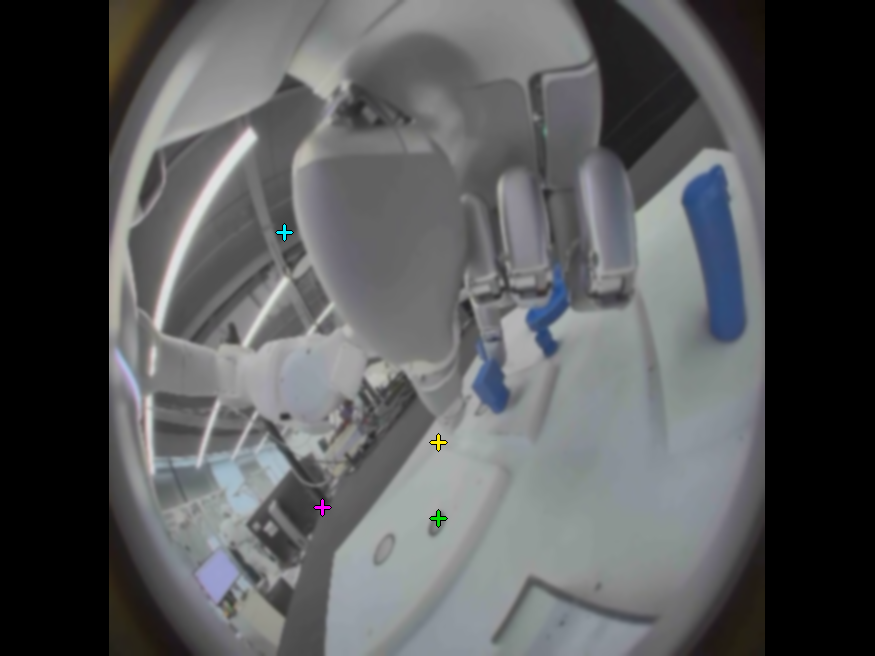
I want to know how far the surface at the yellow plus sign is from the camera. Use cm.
17.1 centimeters

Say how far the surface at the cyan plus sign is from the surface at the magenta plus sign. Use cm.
356.3 centimeters

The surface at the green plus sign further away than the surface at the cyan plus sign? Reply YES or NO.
NO

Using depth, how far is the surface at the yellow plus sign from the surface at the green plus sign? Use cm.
8.5 centimeters

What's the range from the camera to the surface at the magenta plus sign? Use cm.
33.9 centimeters

